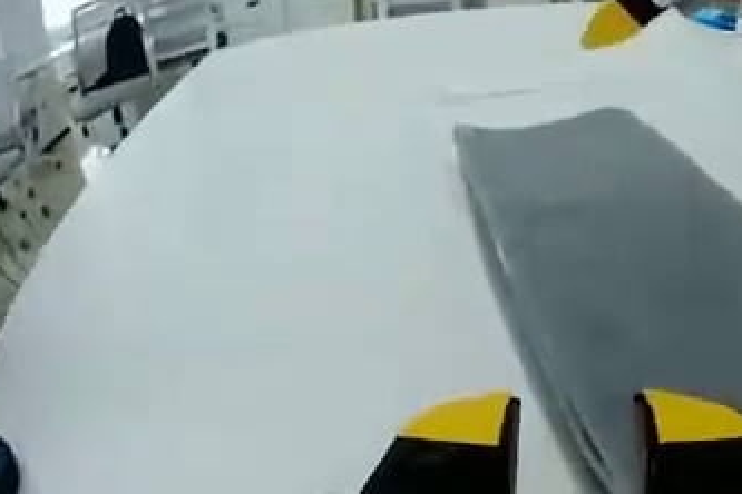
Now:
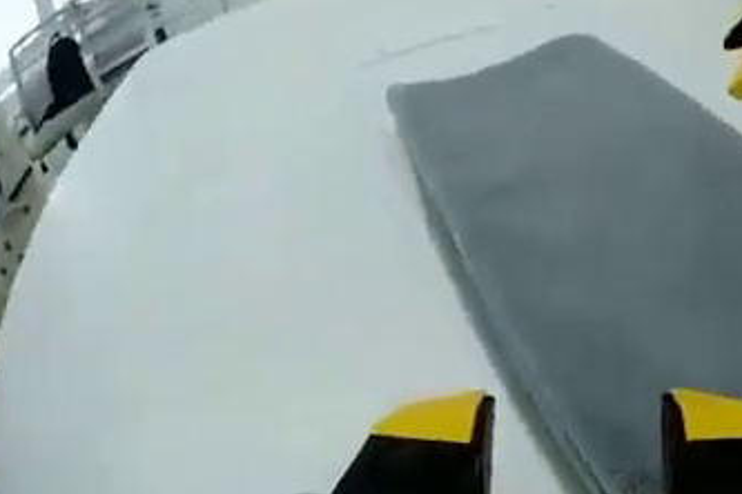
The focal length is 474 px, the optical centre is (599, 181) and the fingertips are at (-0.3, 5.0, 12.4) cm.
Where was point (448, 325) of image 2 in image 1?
[484, 328]
